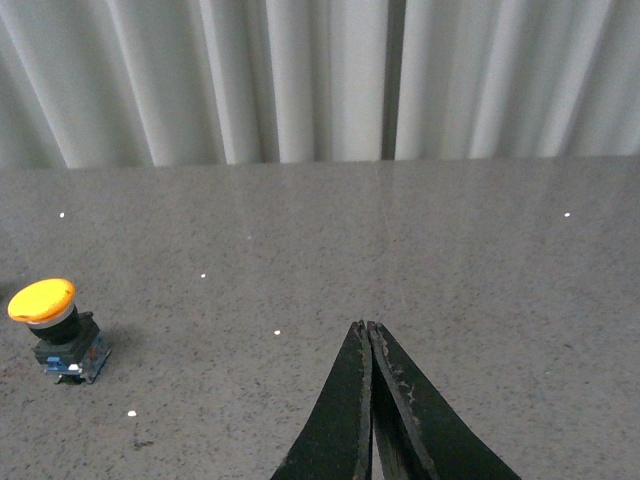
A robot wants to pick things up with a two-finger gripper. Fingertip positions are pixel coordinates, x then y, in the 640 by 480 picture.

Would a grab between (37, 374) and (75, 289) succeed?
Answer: Yes

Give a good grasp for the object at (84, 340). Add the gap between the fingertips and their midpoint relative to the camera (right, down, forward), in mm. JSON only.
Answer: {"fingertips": [[8, 350], [101, 305]], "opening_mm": 61, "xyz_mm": [-186, 58, 281]}

